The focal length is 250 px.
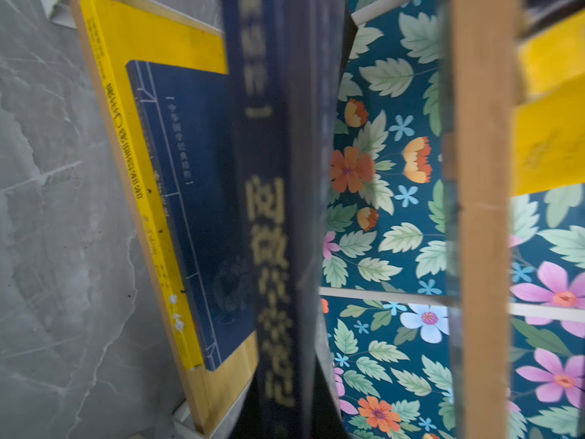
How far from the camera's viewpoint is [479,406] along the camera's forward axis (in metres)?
0.08

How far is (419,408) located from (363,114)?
0.51 metres

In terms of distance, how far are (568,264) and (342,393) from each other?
45.4 centimetres

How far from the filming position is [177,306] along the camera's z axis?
0.15 meters

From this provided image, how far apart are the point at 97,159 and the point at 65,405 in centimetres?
14.0

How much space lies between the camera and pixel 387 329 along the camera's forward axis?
466 millimetres

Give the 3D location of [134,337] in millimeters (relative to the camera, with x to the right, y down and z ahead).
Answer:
(-115, 80, 175)

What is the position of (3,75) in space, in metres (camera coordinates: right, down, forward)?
(-0.149, -0.069, 0.118)

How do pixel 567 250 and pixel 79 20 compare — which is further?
pixel 567 250

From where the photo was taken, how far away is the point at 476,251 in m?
0.07

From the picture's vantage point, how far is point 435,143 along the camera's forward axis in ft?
1.13

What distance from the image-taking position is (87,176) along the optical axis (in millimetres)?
150

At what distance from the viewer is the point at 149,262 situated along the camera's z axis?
154 mm

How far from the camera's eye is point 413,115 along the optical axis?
34.3 cm

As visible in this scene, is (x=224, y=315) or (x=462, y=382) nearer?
(x=462, y=382)

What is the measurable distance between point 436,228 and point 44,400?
436 millimetres

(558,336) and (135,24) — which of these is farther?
(558,336)
